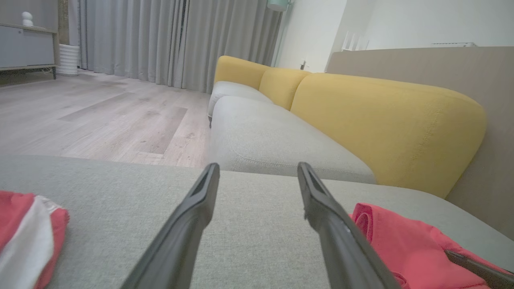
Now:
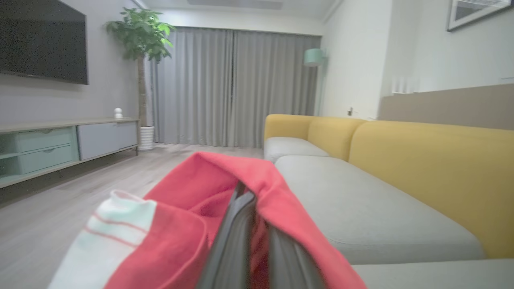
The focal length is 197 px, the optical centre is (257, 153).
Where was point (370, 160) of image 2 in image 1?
[307, 109]
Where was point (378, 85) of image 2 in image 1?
[332, 39]
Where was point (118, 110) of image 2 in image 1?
[27, 15]
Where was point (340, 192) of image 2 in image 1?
[267, 125]
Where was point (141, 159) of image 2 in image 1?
[59, 84]
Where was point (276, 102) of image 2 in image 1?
[233, 44]
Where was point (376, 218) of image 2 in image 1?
[290, 146]
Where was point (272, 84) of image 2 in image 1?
[231, 22]
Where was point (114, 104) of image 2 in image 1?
[25, 8]
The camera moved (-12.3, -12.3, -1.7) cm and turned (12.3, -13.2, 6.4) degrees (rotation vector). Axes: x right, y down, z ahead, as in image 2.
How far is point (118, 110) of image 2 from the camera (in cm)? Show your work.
Match in image 1: (27, 15)
Lens distortion: too large to triangulate
Estimated depth ≈ 247.2 cm
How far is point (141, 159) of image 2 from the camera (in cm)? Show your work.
Match in image 1: (59, 84)
Lens distortion: too large to triangulate
Estimated depth ≈ 244.9 cm
